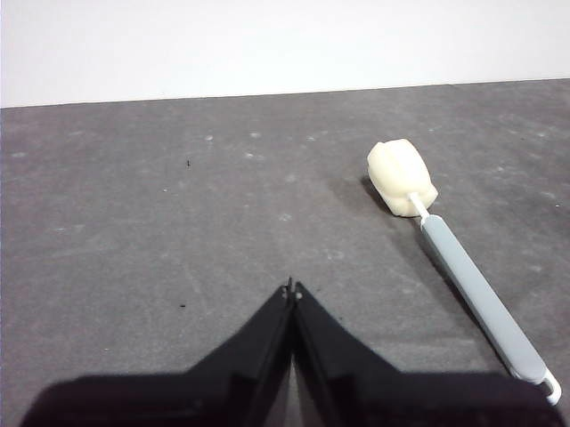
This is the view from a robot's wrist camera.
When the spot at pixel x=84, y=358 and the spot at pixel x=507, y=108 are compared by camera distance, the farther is the spot at pixel x=507, y=108.
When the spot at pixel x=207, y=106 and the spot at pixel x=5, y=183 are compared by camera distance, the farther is the spot at pixel x=207, y=106.
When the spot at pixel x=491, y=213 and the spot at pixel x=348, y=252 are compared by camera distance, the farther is the spot at pixel x=491, y=213.
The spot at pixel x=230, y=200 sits 16.6 in from the camera.
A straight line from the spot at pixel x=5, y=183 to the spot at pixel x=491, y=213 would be 20.3 in long.
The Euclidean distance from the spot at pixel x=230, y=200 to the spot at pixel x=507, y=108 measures 20.7 in.
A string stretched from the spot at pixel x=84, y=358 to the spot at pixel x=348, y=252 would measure 8.3 in.
